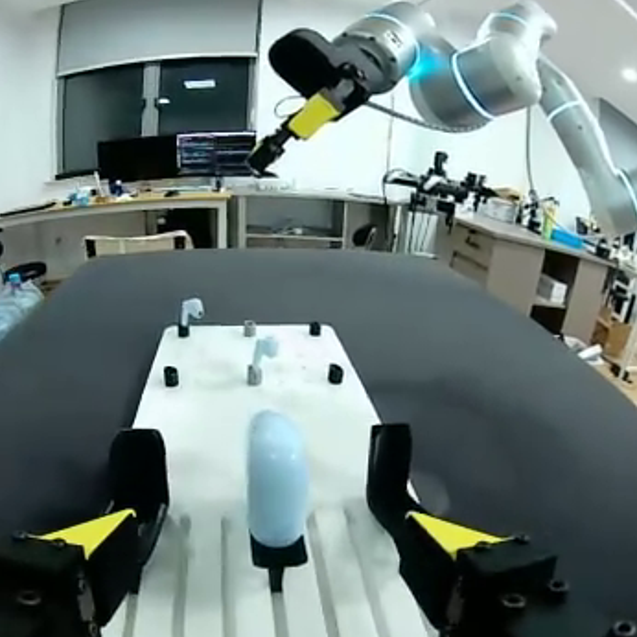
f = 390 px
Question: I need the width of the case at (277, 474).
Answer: Close to 2.2 centimetres.

